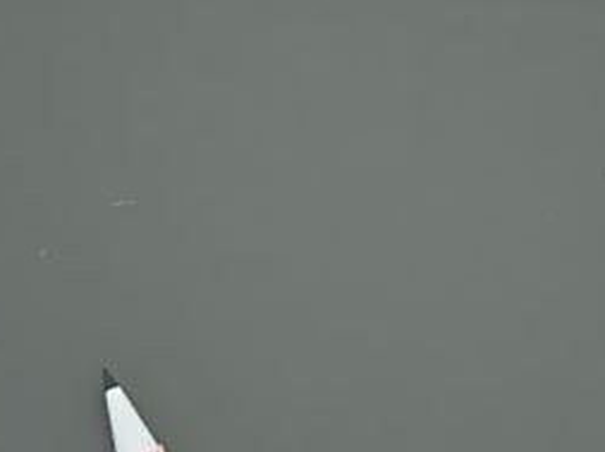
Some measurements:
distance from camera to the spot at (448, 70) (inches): 15.1
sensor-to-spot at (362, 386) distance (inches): 13.8
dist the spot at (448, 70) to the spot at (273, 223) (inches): 3.8
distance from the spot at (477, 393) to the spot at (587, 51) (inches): 5.9
